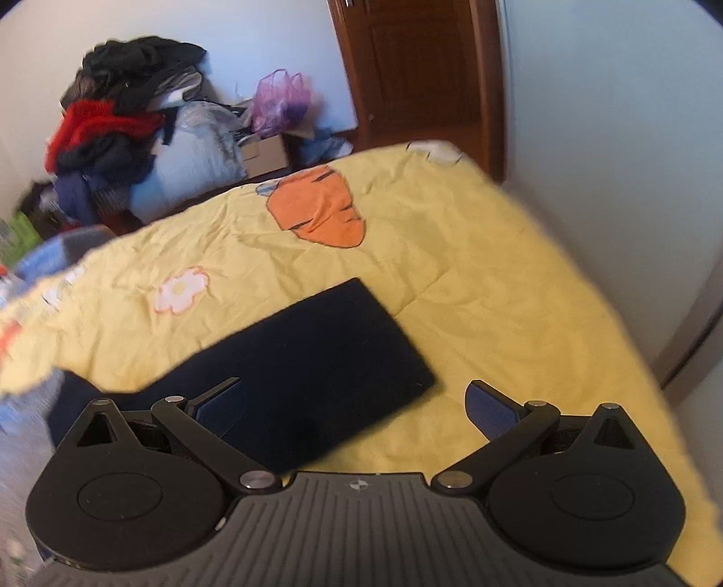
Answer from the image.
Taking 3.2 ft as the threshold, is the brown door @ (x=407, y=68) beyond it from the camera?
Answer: Yes.
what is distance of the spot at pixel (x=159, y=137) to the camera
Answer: Relative to the camera, the spot at pixel (x=159, y=137) sits at a depth of 4.0 ft.
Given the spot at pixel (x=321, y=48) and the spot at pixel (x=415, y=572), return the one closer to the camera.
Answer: In the depth comparison of the spot at pixel (x=321, y=48) and the spot at pixel (x=415, y=572), the closer one is the spot at pixel (x=415, y=572).
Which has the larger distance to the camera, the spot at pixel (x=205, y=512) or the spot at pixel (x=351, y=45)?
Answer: Comparing the spot at pixel (x=205, y=512) with the spot at pixel (x=351, y=45), the object at greater depth is the spot at pixel (x=351, y=45).
